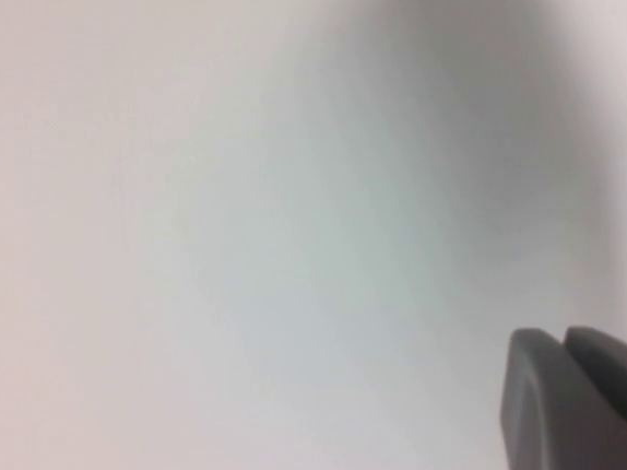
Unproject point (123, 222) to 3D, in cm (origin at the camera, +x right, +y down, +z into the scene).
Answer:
(-11.3, -0.7, 39.4)

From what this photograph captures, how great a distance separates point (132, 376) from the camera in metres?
0.393

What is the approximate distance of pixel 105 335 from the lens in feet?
1.290

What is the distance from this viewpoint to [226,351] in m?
0.393

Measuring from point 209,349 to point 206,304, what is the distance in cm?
2.7

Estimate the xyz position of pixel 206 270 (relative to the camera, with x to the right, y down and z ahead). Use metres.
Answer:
(-0.064, 0.021, 0.394)

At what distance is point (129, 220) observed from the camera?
39.4 cm

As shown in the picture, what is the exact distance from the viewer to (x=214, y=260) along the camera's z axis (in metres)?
0.394

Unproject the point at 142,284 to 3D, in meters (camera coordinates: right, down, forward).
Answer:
(-0.102, 0.030, 0.394)

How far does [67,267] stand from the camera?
1.291ft

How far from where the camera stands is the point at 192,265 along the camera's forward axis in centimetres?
39.4

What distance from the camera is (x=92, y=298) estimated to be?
0.393 m

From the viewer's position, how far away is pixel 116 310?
0.393 metres
